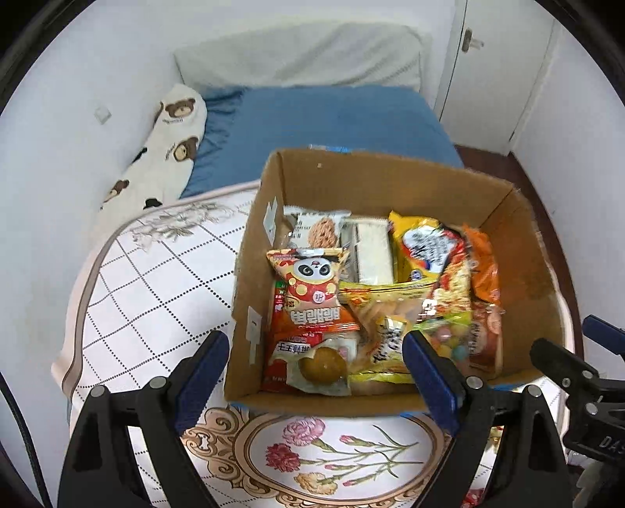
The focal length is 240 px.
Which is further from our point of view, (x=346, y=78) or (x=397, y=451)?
(x=346, y=78)

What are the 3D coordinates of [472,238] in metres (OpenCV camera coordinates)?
(0.217, -0.038, 0.271)

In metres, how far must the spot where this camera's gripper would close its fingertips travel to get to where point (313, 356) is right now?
0.104

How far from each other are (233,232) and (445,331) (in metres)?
0.287

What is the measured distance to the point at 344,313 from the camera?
222 millimetres

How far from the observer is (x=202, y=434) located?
205 millimetres

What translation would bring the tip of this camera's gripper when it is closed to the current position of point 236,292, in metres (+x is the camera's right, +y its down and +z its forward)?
(-0.056, -0.015, 0.040)

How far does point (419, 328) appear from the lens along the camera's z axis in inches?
8.59

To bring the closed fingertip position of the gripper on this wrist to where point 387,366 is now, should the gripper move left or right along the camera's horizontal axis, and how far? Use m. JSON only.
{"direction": "right", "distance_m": 0.070}

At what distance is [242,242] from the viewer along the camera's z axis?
0.618 ft

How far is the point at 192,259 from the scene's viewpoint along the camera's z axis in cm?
28.5

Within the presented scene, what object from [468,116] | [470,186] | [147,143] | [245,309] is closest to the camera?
[245,309]

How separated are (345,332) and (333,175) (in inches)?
7.02

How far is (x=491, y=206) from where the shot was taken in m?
0.275

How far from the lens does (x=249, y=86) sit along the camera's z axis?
1161 millimetres

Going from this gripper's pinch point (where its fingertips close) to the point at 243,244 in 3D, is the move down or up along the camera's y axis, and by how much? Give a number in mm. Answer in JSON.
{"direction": "up", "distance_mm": 53}

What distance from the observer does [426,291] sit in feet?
0.673

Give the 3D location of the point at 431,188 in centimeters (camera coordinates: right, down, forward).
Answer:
(15.4, -10.1, 27.1)

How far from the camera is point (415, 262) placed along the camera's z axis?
0.260 meters

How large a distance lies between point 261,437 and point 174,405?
21.2 cm

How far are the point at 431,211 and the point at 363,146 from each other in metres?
0.706

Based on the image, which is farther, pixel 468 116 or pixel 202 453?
pixel 468 116

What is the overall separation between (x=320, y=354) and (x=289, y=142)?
36.68 inches

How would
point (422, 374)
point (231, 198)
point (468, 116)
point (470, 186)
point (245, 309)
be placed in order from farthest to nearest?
1. point (468, 116)
2. point (231, 198)
3. point (470, 186)
4. point (245, 309)
5. point (422, 374)

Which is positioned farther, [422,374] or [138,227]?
[138,227]

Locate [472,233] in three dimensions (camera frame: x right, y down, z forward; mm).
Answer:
(220, -45, 273)

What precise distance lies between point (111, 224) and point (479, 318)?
109.8cm
